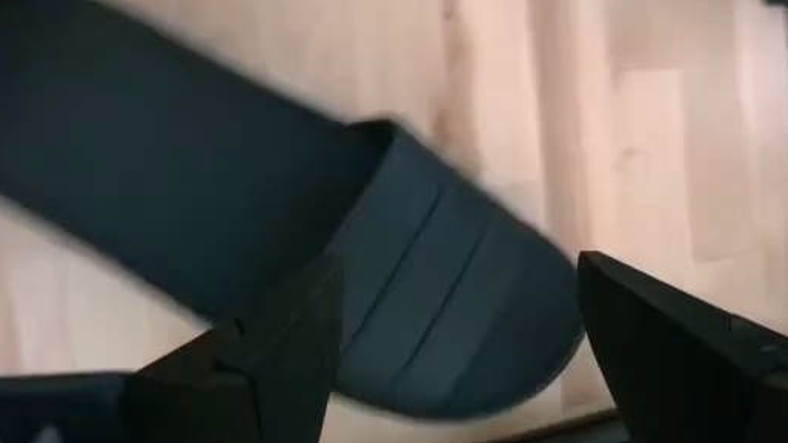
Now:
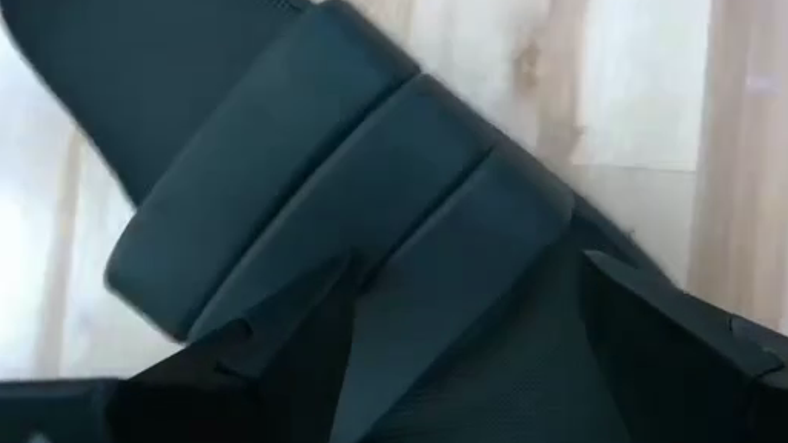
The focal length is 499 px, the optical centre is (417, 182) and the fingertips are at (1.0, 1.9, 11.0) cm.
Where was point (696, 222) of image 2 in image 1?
[547, 209]
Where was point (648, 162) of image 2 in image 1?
[520, 179]
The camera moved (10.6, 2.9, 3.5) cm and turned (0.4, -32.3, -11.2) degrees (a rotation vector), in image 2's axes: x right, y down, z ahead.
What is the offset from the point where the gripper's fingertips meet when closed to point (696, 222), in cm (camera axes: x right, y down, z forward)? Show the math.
Match in image 1: (547, 209)
Lens distortion: small
With the camera's turn undone = (547, 209) rotated by (-0.4, 32.3, 11.2) degrees = (934, 295)
Shift in x = 934 - 696 = 238 px
Pixels from centre = 934 - 417 = 517 px
Depth = (focal length × move right - pixels from centre × move ahead) / shift = (499 × 10.6 - 517 × 3.5) / 238 = (5289.4 - 1809.5) / 238 = 3479.9 / 238 = 14.6 cm
Right of the camera = (x - centre x) × depth / focal length = (696 - 417) × 14.6 / 499 = 8.2 cm
Down from the camera = (y - centre y) × depth / focal length = (222 - 182) × 14.6 / 499 = 1.2 cm
Offset = (right, down, depth) - fingertips = (8.2, 1.2, 14.6) - (1.0, 1.9, 11.0) = (7.2, -0.7, 3.6) cm
Between the fingers? no
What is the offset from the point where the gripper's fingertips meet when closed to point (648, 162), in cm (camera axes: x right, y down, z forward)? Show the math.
Match in image 1: (520, 179)
Lens distortion: small
With the camera's turn undone = (520, 179) rotated by (-0.4, 32.3, 11.2) degrees = (893, 244)
Shift in x = 893 - 648 = 245 px
Pixels from centre = 893 - 417 = 476 px
Depth = (focal length × move right - pixels from centre × move ahead) / shift = (499 × 10.6 - 476 × 3.5) / 245 = (5289.4 - 1666) / 245 = 3623.4 / 245 = 14.8 cm
Right of the camera = (x - centre x) × depth / focal length = (648 - 417) × 14.8 / 499 = 6.9 cm
Down from the camera = (y - centre y) × depth / focal length = (162 - 182) × 14.8 / 499 = -0.6 cm
Offset = (right, down, depth) - fingertips = (6.9, -0.6, 14.8) - (1.0, 1.9, 11.0) = (5.9, -2.5, 3.8) cm
Between the fingers? no
